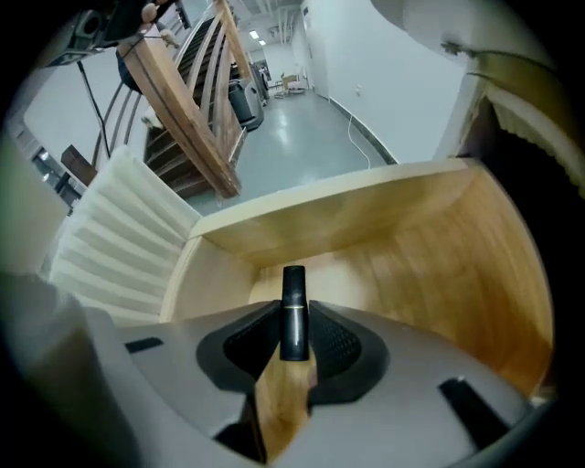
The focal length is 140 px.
Operator: Point to the slim black tube.
Robot: (293, 311)
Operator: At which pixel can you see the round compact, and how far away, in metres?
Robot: No round compact in view, so I can't say.
Operator: Find the distance between the surface at (190, 260) and the camera. Reply in plain English.
Robot: The depth is 0.081 meters.
Operator: Looking at this photo, what's the depth of the surface at (376, 308)? Reply in plain English.
Robot: Around 0.126 meters.
